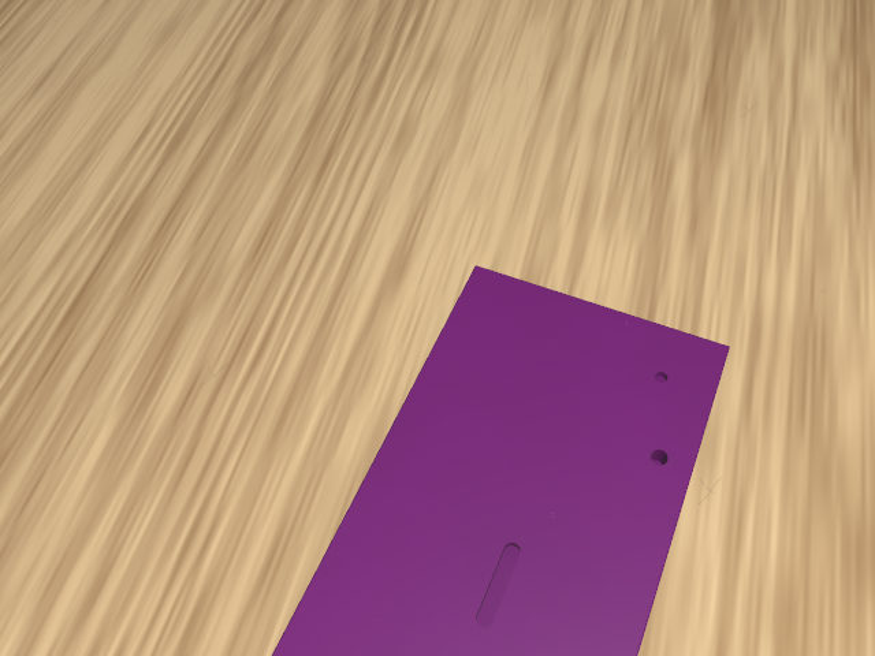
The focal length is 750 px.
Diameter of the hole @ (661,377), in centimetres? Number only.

0.4

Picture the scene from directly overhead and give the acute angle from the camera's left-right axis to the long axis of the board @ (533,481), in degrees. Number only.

65

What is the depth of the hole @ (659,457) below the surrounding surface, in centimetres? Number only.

0.9

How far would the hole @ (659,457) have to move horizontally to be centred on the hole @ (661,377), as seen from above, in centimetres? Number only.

3.1

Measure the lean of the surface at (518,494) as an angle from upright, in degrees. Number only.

90

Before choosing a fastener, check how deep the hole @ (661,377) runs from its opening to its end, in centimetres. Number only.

0.3

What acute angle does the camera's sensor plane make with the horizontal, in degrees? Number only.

32

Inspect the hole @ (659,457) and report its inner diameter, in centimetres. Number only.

0.6

